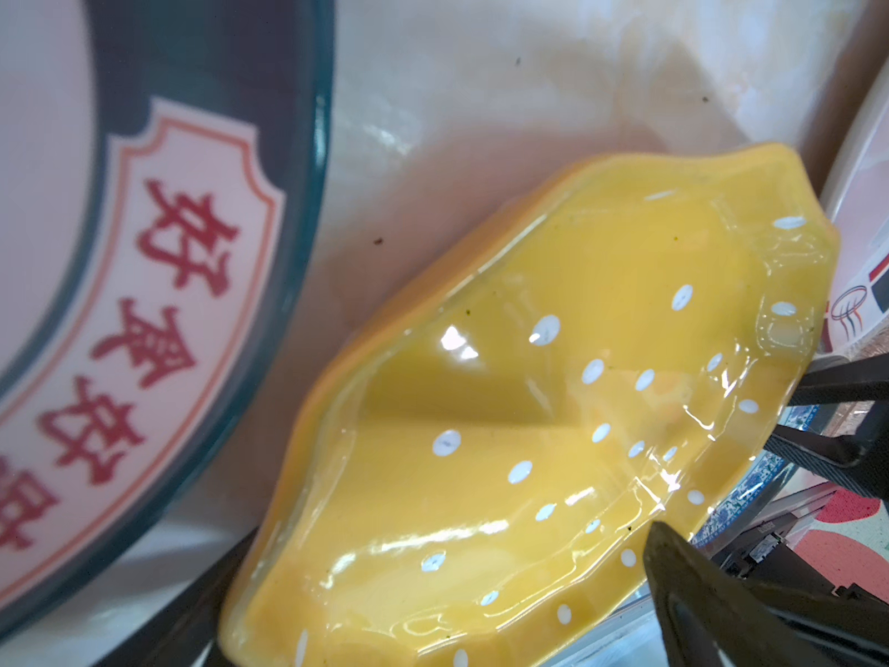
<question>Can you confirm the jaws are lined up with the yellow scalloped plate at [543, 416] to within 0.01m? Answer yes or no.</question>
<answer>No.</answer>
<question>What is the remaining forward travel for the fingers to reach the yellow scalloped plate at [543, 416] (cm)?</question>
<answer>2.8cm.</answer>
